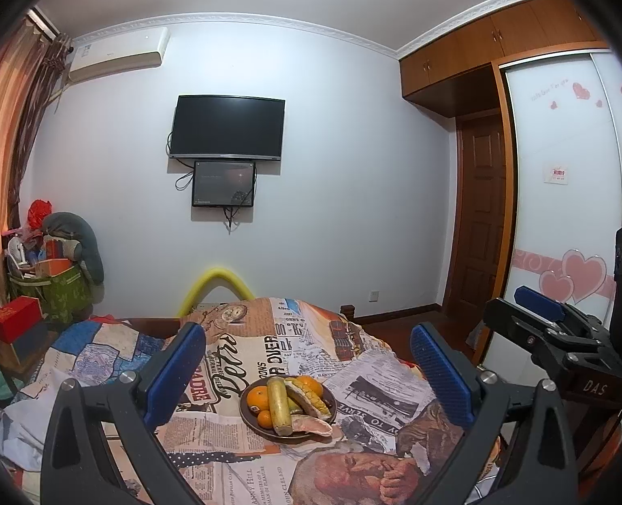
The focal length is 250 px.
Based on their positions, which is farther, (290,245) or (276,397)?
(290,245)

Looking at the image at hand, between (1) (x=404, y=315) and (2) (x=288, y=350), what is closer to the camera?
(2) (x=288, y=350)

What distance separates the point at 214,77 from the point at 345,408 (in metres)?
1.93

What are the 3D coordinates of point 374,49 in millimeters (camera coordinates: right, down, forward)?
(580, -1841, 1639)

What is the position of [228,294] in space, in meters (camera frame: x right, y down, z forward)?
(-0.568, 0.290, 1.648)

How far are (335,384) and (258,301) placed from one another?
48.4 cm

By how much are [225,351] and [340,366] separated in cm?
31.2

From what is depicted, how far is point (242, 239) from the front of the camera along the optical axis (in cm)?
162.9

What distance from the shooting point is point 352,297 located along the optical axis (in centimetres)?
202.0

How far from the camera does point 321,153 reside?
5.573ft

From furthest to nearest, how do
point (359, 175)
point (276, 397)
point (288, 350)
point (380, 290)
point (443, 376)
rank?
point (380, 290) > point (359, 175) > point (288, 350) > point (276, 397) > point (443, 376)

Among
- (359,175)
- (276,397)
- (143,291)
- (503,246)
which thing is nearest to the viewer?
(276,397)

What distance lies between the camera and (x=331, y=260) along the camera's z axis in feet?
6.19

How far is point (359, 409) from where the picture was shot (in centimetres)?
43.6

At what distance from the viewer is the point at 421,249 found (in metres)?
2.20

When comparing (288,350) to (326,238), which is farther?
(326,238)

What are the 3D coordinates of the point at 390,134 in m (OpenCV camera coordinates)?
(0.667, -0.990, 1.858)

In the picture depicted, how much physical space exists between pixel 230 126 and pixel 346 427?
1625 mm

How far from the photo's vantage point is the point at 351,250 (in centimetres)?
192.6

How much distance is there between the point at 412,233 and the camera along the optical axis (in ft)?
6.95

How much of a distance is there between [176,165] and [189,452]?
1.58 metres

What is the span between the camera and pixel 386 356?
2.202ft

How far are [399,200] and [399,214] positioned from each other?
0.12m
